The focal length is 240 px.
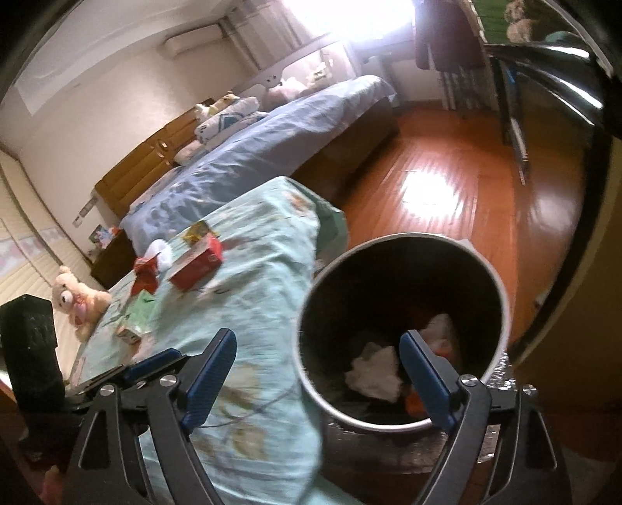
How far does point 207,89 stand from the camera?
2.233 metres

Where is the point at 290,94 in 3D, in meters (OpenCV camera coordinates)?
(-0.243, -1.647, 1.852)

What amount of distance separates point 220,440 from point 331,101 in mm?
1319

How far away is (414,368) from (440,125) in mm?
1970

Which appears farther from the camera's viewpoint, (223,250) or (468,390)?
(223,250)

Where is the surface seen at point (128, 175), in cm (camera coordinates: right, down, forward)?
(-197.2, -96.6, 181.0)

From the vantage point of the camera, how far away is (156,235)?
1.933 feet

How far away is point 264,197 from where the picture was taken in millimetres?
377

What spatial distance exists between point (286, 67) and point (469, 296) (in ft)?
7.664

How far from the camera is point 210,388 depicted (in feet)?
0.256

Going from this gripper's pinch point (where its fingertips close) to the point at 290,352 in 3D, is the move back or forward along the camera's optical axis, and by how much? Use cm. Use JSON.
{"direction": "forward", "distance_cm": 6.8}

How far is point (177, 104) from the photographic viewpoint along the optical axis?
2.023 m

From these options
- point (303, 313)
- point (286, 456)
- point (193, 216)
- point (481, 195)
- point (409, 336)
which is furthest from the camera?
point (481, 195)

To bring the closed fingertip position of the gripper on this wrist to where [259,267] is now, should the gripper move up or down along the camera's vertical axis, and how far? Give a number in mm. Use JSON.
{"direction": "up", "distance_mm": 36}

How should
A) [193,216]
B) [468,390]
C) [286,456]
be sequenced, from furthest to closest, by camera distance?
[193,216], [286,456], [468,390]

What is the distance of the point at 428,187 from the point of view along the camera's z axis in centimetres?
100.0

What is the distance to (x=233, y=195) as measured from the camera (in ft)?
2.395

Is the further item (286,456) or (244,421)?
(244,421)

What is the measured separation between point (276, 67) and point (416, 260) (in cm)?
234.6

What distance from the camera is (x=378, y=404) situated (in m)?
0.221

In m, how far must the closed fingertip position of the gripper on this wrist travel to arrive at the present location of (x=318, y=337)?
0.119

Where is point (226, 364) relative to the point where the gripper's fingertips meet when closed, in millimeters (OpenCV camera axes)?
(-41, 7, -33)

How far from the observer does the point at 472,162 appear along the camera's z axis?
0.984 meters

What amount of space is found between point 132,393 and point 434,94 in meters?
2.677

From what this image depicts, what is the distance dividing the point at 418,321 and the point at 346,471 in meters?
0.202

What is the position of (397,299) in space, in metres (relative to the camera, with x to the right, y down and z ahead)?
(0.102, 0.041, 0.287)

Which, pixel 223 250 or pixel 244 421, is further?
pixel 223 250
